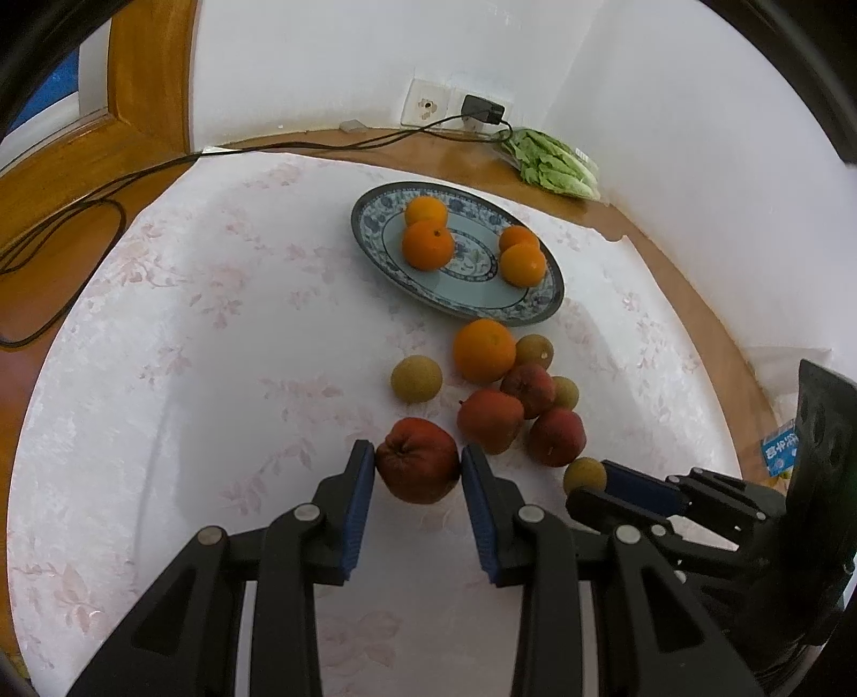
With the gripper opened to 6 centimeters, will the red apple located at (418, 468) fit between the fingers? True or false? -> true
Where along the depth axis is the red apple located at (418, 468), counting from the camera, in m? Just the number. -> 0.108
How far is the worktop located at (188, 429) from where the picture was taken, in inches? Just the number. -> 4.9
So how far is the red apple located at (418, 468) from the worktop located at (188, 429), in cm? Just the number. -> 10.8
